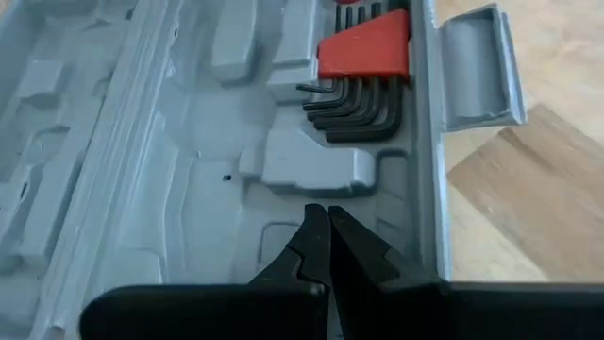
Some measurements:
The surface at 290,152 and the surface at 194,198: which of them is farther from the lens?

surface at 194,198

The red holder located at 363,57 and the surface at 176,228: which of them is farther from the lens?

surface at 176,228

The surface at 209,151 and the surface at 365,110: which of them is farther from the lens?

surface at 209,151

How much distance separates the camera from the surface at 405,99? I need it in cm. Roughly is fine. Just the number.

12

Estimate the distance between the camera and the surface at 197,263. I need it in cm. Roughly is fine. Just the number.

14

